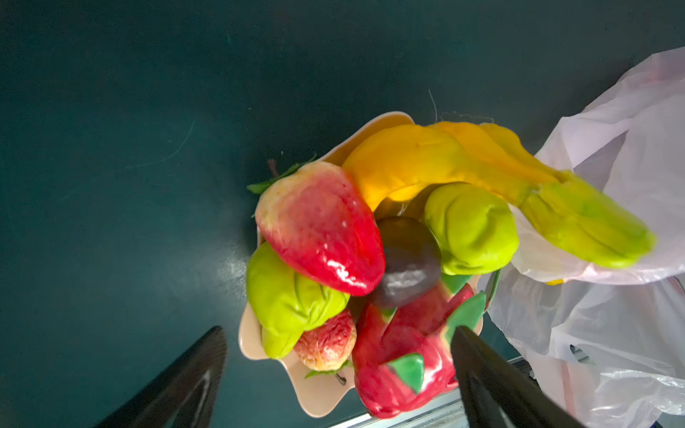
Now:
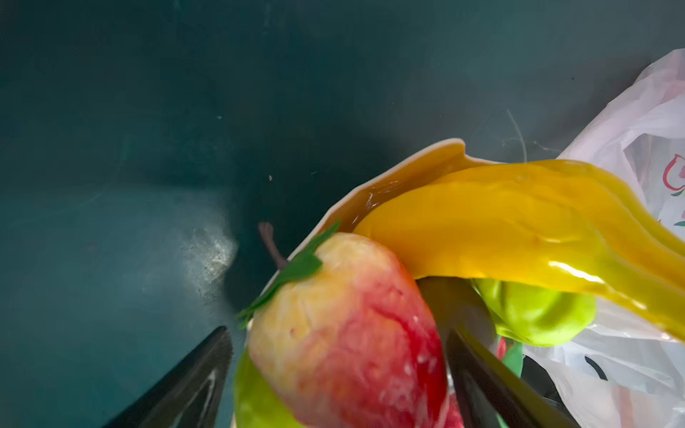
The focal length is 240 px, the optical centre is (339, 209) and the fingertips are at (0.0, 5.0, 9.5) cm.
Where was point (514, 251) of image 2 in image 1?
[407, 154]
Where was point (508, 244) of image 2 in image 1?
[403, 151]
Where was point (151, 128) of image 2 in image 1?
[208, 114]
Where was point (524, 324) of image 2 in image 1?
[461, 248]
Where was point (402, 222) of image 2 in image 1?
[355, 156]
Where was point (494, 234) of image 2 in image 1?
[397, 147]
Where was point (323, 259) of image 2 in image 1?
[299, 167]
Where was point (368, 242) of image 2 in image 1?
[330, 163]
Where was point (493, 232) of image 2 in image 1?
[396, 146]
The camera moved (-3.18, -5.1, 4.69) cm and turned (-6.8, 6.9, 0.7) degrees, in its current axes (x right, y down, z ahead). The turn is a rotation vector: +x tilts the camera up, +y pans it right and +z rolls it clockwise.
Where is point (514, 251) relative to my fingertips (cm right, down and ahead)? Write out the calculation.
Match in image 1: (407, 154)
Lens distortion: small
Without the rotation = (407, 154) rotated by (6.8, -6.9, -0.7) degrees = (378, 124)
Parallax in x = 378 - 514 = -136 px
Pixels from centre = 378 - 339 = 39 px
Depth = (focal length * move right - pixels from centre * move ahead) / parallax = (240 * (-3.18) - 39 * 4.69) / (-136) = (-763.2 - 182.91) / (-136) = -946.11 / (-136) = 7.0 cm
Right of the camera = (x - centre x) * depth / focal length = (514 - 339) * 7.0 / 240 = 5.1 cm
Down from the camera = (y - centre y) * depth / focal length = (251 - 209) * 7.0 / 240 = 1.2 cm
Offset = (right, down, depth) - fingertips = (5.1, 1.2, 7.0) - (0.0, 5.0, 9.5) = (5.1, -3.8, -2.5) cm
Between the fingers? no
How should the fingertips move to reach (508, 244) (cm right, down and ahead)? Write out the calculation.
Match in image 1: (403, 151)
Lens distortion: small
Without the rotation = (403, 151) rotated by (6.8, -6.9, -0.7) degrees = (374, 121)
Parallax in x = 374 - 508 = -134 px
Pixels from centre = 374 - 339 = 35 px
Depth = (focal length * move right - pixels from centre * move ahead) / parallax = (240 * (-3.18) - 35 * 4.69) / (-134) = (-763.2 - 164.15) / (-134) = -927.35 / (-134) = 6.9 cm
Right of the camera = (x - centre x) * depth / focal length = (508 - 339) * 6.9 / 240 = 4.9 cm
Down from the camera = (y - centre y) * depth / focal length = (244 - 209) * 6.9 / 240 = 1.0 cm
Offset = (right, down, depth) - fingertips = (4.9, 1.0, 6.9) - (0.0, 5.0, 9.5) = (4.9, -4.0, -2.6) cm
Between the fingers? no
